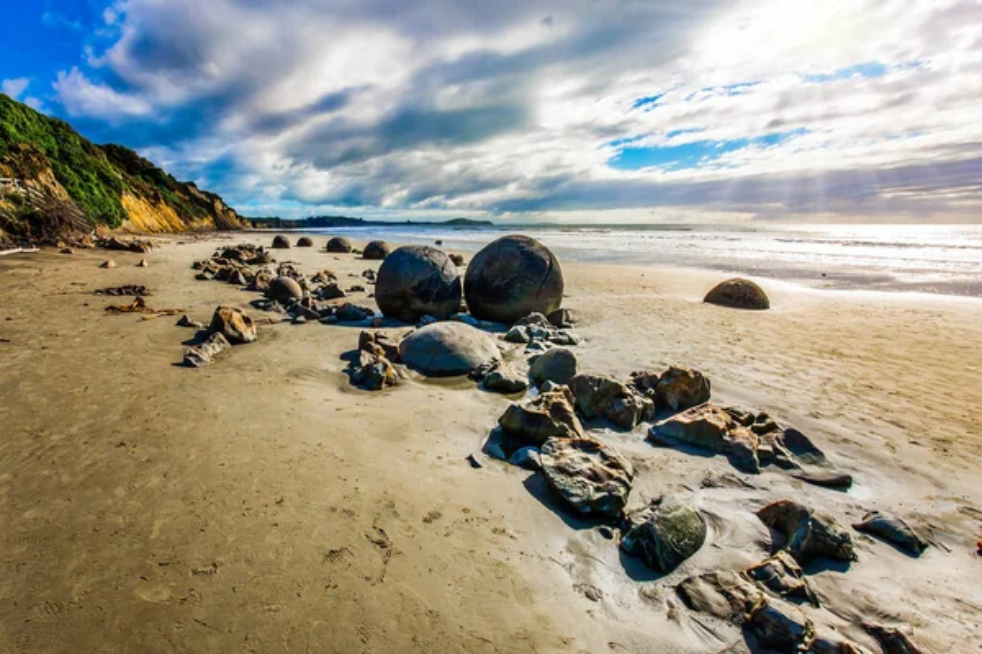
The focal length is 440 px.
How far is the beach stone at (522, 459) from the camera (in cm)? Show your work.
Edges: (507, 460), (540, 460)
Real size ~ 26.9 cm
Size in pixels = 540 - 507 = 33 px
Distance from the camera = focal length * real size / size in pixels = 440 * 26.9 / 33 = 358.7 cm
